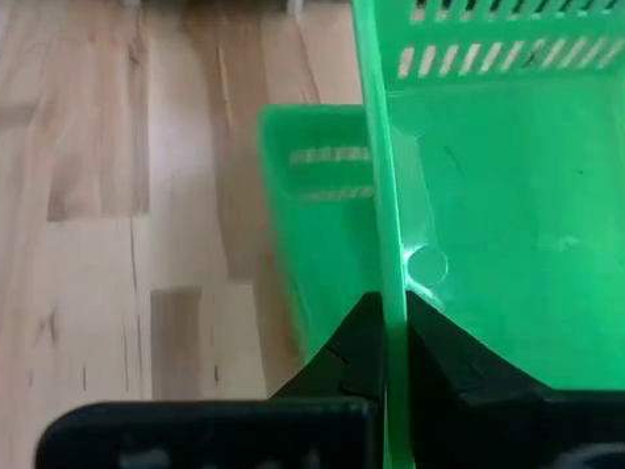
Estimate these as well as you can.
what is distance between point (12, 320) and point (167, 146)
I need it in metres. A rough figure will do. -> I'd say 0.10 m.
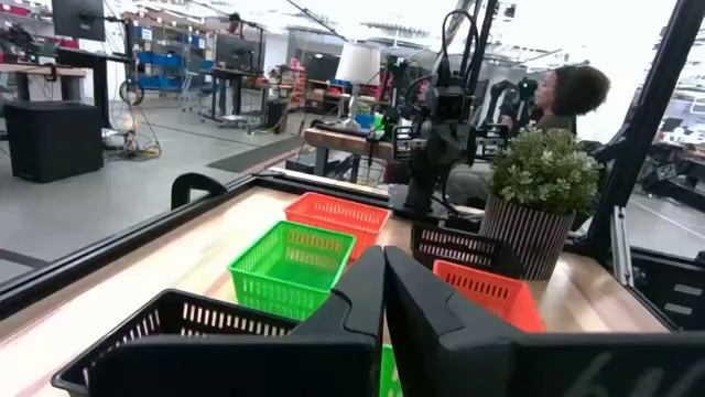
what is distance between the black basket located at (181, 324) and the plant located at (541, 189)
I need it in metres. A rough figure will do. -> I'd say 0.49 m.
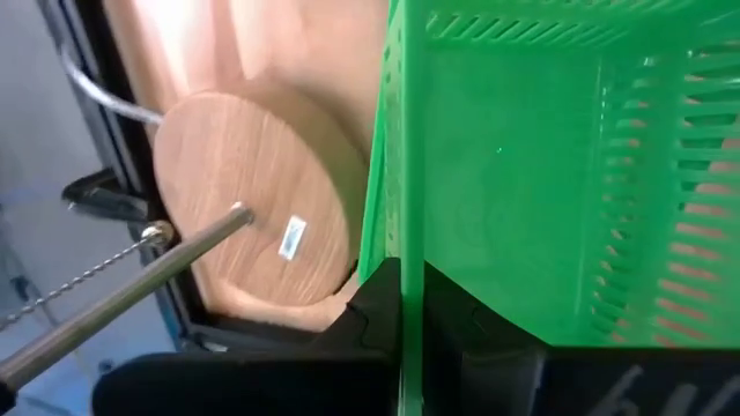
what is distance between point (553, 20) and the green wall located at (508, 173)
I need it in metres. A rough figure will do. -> I'd say 0.07 m.
